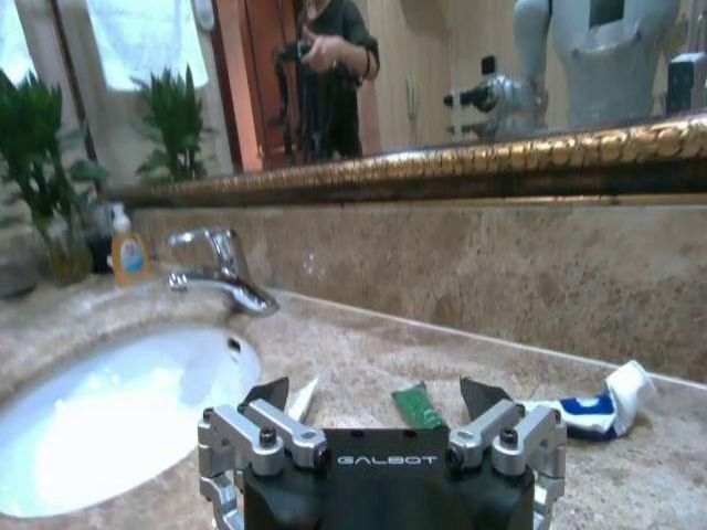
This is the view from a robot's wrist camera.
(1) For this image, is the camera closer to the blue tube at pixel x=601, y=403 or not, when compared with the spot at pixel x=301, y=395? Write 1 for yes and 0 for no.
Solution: 1
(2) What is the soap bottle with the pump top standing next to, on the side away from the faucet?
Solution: A leafy green plant
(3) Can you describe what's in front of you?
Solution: A marble bathroom counter with a white sink, a chrome faucet, a soap bottle, a plant and a few tubes or packets lies below a gold-framed mirror that reflects a person and a robot.
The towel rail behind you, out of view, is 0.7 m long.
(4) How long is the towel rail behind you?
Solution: The towel rail is 0.7 m long.
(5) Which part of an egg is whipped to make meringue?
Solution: The egg white
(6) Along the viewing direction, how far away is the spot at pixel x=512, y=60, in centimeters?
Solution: approximately 224.2 cm
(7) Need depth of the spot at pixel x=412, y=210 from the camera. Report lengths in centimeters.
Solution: approximately 47.8 cm
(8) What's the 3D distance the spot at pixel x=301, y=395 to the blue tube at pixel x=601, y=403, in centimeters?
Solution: approximately 28.1 cm
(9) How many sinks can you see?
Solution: One sink
